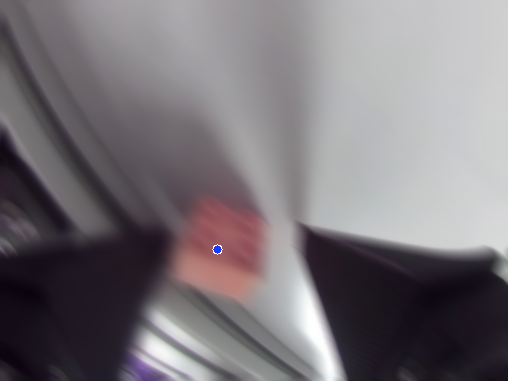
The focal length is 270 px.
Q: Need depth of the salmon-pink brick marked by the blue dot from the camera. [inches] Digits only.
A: 3.7
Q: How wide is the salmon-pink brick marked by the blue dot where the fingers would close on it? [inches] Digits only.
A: 1.2
